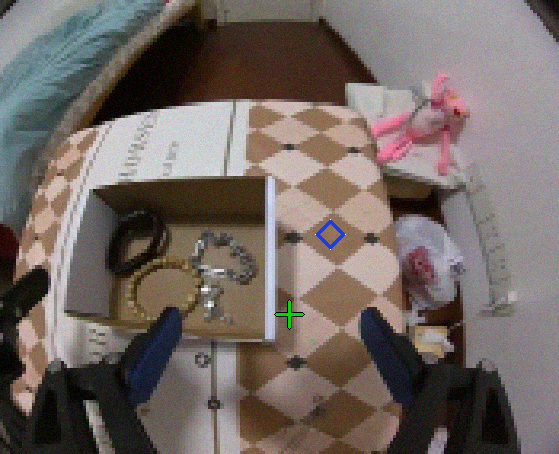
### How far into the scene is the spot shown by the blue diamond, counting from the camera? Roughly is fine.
24 centimetres

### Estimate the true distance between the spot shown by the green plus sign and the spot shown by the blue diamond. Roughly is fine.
9 centimetres

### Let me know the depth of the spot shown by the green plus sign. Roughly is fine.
20 centimetres

